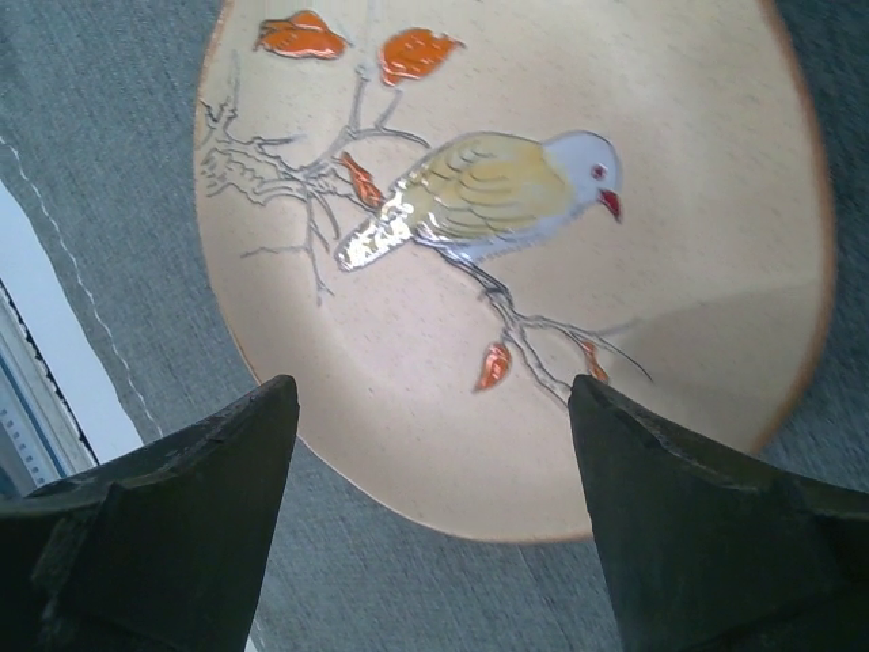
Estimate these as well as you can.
- Determine the axial distance between the fingertips and the grey cloth at 98,74. Give it in inches.
- approx. 6.8 inches
- The plate at 469,204 closer than 3.2 inches to the fingertips?
- yes
- how far sideways is the grey cloth at 98,74 from the tool tip
Give it in inches.
- left: 6.3 inches
